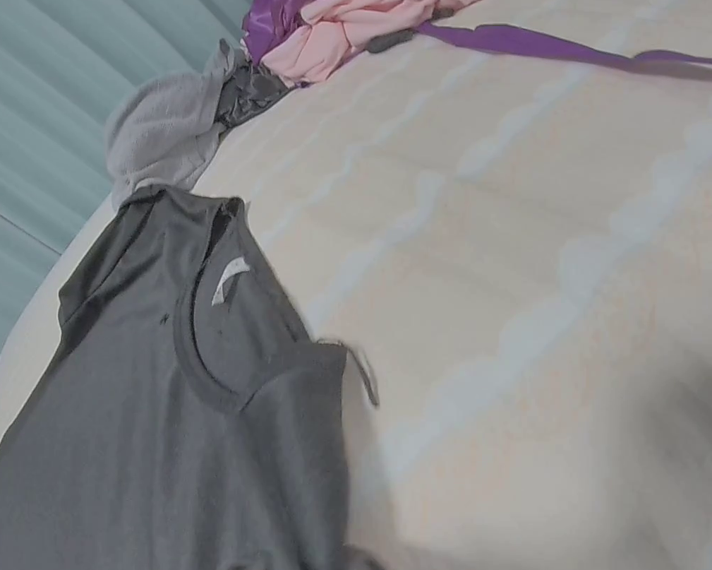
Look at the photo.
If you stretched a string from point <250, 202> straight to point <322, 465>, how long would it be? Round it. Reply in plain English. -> Estimated: 9 inches.
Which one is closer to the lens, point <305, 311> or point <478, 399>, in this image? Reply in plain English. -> The closer one is point <478, 399>.
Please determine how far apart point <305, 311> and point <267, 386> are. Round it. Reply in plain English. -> The distance is about 2 inches.
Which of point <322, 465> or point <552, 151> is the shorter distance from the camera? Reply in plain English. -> Should be point <322, 465>.
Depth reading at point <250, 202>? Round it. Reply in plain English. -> Estimated at 11 inches.
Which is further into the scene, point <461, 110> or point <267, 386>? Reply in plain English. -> Point <461, 110> is further.
